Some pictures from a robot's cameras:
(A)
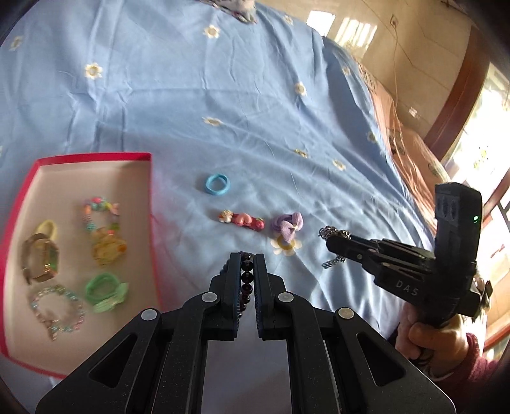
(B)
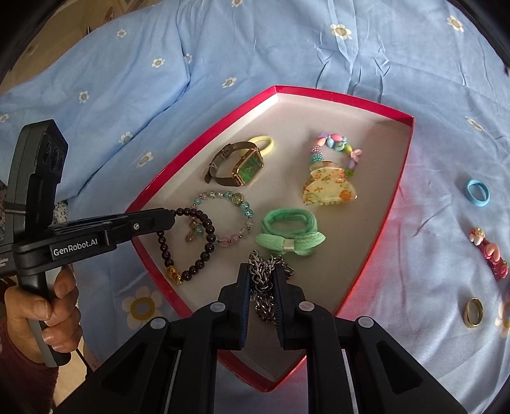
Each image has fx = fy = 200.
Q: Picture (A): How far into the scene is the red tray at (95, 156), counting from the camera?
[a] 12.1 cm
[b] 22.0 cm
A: [b] 22.0 cm
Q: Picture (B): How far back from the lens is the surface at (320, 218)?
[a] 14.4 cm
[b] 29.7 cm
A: [a] 14.4 cm
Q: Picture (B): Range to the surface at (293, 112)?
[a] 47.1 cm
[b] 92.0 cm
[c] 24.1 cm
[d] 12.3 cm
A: [c] 24.1 cm
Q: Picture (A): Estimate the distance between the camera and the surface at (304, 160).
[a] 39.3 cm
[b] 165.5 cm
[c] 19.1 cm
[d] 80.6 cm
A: [a] 39.3 cm
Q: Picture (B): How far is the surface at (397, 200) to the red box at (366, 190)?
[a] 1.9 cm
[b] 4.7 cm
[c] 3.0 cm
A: [c] 3.0 cm
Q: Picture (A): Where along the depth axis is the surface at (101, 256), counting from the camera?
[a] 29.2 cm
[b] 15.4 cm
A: [b] 15.4 cm
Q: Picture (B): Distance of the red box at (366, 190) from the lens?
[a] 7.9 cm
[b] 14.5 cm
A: [b] 14.5 cm
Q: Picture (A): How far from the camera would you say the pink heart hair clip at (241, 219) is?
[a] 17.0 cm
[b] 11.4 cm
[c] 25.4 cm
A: [c] 25.4 cm
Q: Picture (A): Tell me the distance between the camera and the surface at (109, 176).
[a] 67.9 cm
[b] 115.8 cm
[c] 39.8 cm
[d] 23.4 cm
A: [d] 23.4 cm
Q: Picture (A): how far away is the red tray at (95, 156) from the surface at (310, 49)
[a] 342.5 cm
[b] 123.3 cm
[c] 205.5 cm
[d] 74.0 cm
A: [d] 74.0 cm
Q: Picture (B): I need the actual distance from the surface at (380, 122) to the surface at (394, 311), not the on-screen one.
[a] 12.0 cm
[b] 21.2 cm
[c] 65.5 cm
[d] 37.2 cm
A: [b] 21.2 cm
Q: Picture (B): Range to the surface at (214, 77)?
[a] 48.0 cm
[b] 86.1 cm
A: [a] 48.0 cm
